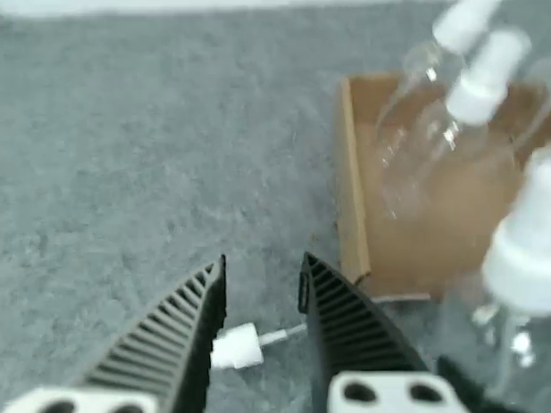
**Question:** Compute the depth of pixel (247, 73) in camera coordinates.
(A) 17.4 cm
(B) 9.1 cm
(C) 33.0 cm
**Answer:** C

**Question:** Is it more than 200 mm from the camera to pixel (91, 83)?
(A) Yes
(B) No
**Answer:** A

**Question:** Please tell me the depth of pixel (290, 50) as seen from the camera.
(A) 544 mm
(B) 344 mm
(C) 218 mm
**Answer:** B

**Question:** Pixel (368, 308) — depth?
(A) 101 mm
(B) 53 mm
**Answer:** A

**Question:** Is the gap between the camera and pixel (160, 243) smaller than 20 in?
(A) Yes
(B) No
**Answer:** A

